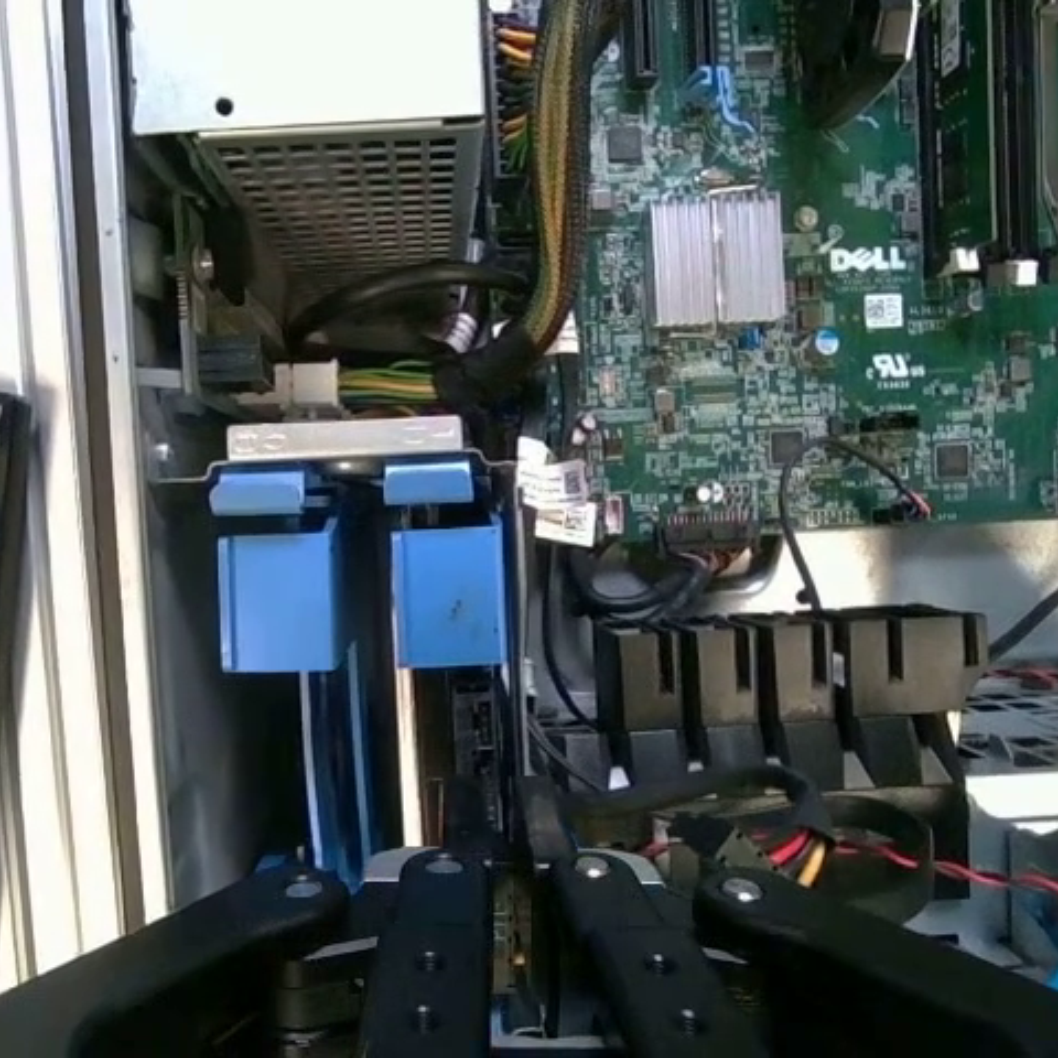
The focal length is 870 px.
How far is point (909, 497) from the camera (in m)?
0.285
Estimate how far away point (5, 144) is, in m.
0.321
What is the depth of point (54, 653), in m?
0.328
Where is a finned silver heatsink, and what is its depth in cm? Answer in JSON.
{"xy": [715, 270], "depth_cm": 29.1}
